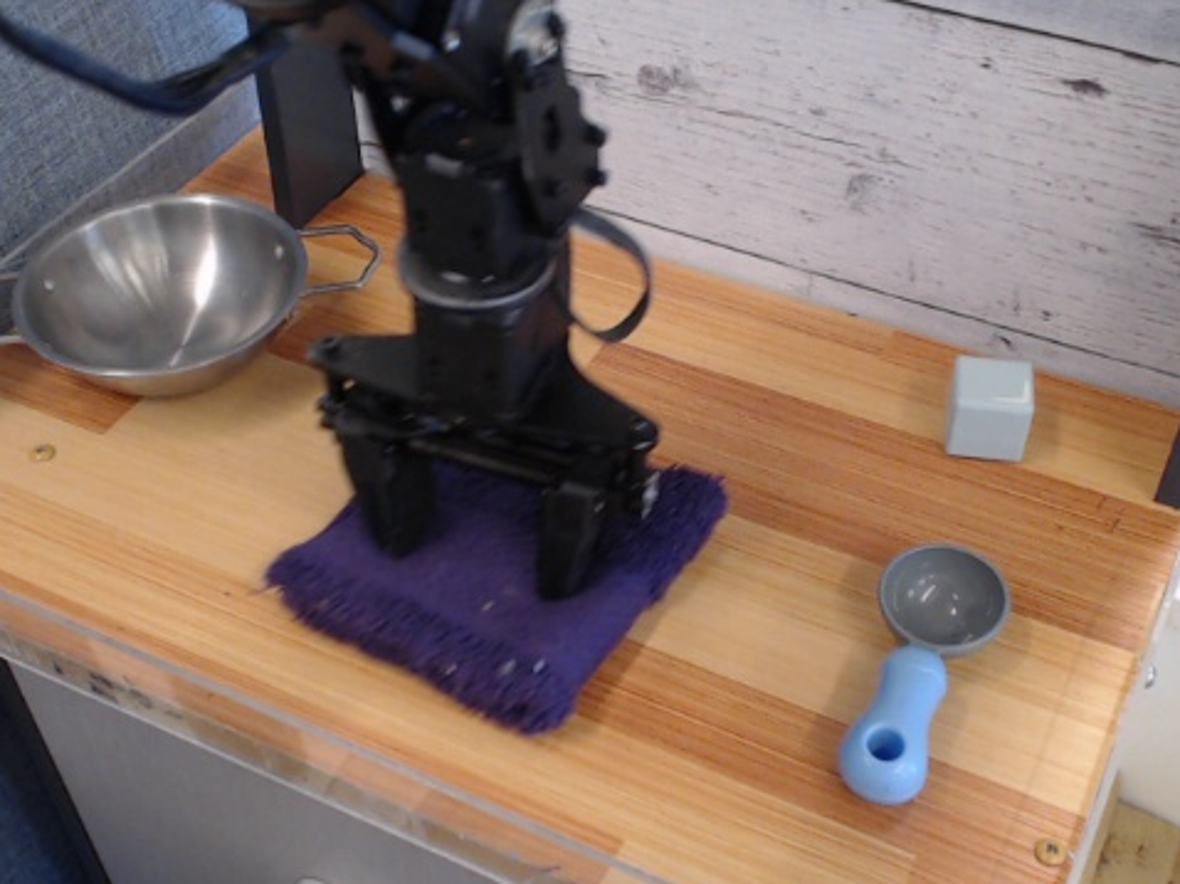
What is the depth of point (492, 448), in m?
0.42
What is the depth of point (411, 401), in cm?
41.3
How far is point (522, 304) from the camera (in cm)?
37.5
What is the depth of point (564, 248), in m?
0.41
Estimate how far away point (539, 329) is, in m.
0.40
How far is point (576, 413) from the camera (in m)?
0.41
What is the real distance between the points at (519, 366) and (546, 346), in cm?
2.2
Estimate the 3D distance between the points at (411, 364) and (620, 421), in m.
0.06
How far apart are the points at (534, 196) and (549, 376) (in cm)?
7.5
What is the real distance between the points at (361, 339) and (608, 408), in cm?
7.6
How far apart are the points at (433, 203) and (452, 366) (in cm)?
5.1
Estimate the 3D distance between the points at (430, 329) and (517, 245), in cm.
3.7
